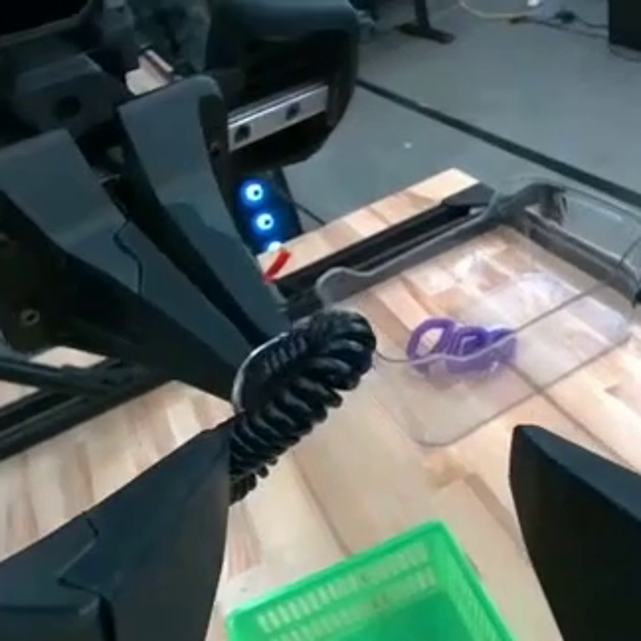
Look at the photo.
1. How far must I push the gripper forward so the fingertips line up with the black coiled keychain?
2.0 centimetres.
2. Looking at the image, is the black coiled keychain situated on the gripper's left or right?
Left.
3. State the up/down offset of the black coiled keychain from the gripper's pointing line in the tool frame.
Up: 0.9 centimetres.
